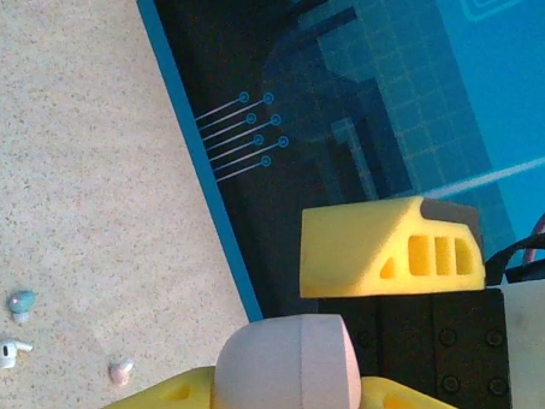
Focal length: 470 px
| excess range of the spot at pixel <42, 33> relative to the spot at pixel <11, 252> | 13 cm. |
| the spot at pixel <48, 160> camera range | 48 cm. |
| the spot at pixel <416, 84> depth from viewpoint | 67 cm. |
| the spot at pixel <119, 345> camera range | 48 cm. |
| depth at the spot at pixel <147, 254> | 57 cm. |
